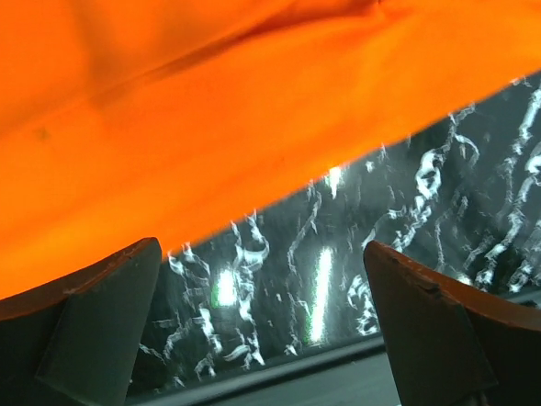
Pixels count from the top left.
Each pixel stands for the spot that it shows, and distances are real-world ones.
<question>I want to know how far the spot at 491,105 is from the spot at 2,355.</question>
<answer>Approx. 33.4 centimetres</answer>
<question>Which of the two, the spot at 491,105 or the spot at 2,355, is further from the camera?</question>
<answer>The spot at 491,105</answer>
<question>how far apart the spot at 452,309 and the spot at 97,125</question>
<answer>Approx. 18.5 centimetres</answer>
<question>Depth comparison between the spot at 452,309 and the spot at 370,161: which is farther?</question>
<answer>The spot at 370,161</answer>
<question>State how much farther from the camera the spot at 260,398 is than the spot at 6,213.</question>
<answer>Approx. 17.3 centimetres</answer>
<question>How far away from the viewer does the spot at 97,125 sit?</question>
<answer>Approx. 19.0 centimetres</answer>
